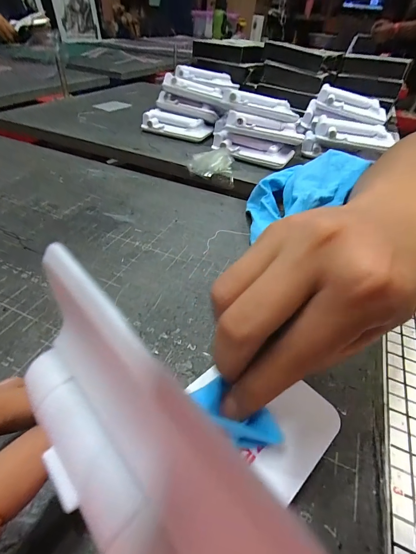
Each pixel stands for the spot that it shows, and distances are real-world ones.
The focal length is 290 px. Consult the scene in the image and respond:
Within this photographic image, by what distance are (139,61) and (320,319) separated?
1.228 meters

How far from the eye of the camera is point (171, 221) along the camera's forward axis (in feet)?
0.916

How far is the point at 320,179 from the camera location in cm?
28.5

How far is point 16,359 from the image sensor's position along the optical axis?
16.4 centimetres

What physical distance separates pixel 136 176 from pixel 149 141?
0.382 feet

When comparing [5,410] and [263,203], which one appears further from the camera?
[263,203]

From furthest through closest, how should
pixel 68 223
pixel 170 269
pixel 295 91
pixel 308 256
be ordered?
pixel 295 91 > pixel 68 223 > pixel 170 269 > pixel 308 256

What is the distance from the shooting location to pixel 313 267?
11.0 centimetres

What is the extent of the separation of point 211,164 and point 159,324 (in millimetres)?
242

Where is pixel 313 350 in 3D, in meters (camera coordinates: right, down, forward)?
(0.040, 0.028, 0.109)

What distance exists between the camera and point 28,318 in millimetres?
185

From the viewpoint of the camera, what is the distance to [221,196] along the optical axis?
1.058 ft

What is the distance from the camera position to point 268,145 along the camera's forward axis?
0.388 m

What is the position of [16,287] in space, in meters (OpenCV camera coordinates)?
(-0.135, 0.007, 0.204)

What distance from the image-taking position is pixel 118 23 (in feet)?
7.112

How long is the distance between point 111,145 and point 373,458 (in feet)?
1.448

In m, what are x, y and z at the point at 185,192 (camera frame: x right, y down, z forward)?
(-0.026, -0.096, 0.326)

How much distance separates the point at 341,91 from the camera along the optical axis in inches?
17.23

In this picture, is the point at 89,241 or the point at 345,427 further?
the point at 89,241

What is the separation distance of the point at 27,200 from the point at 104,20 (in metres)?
2.663

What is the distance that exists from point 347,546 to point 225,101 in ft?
1.517

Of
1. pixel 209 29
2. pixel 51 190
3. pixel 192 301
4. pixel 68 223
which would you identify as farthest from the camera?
pixel 209 29

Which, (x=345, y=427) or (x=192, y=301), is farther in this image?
(x=192, y=301)
